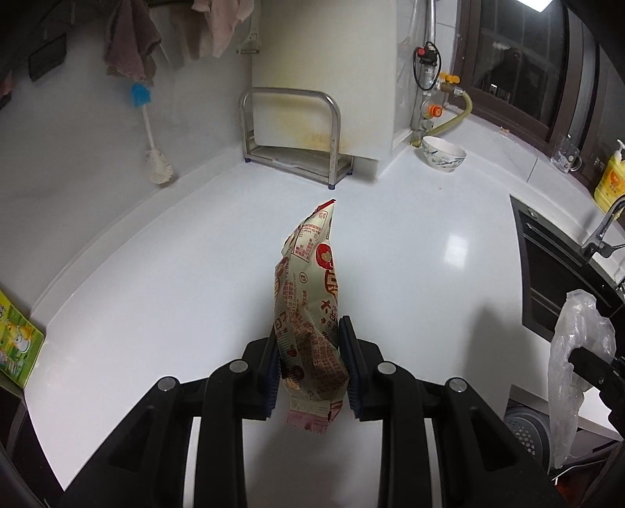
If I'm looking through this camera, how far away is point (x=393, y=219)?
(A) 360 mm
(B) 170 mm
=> (A) 360 mm
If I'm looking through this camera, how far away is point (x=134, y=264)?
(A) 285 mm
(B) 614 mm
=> (A) 285 mm
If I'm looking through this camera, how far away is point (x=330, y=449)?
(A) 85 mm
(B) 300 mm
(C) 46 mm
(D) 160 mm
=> (D) 160 mm
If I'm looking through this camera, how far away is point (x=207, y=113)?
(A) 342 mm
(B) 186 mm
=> (A) 342 mm
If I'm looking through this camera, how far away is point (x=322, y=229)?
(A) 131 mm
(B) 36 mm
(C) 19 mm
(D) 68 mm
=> (A) 131 mm
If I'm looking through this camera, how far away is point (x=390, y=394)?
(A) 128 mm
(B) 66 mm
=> (B) 66 mm
